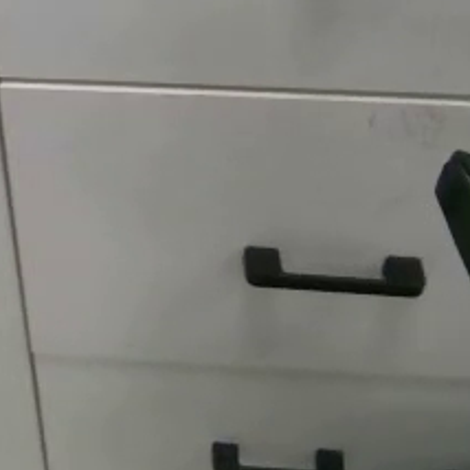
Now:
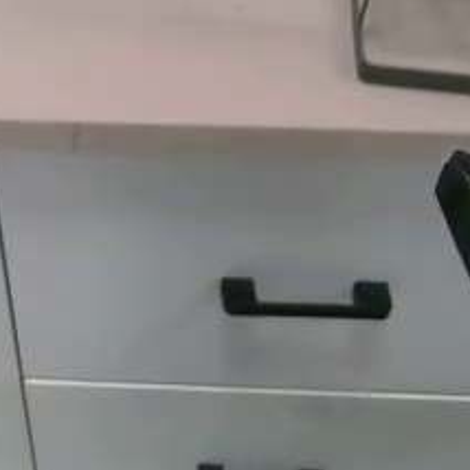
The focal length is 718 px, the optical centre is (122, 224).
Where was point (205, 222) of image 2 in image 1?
out of view
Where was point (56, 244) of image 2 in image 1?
out of view
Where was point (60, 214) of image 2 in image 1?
out of view
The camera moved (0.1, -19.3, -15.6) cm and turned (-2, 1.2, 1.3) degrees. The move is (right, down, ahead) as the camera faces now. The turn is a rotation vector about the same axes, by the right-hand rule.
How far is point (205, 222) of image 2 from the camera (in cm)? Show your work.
Match in image 1: out of view, so can't triangulate
Estimated depth ≈ 38.9 cm
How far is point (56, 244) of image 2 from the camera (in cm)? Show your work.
Match in image 1: out of view, so can't triangulate
Estimated depth ≈ 40.3 cm
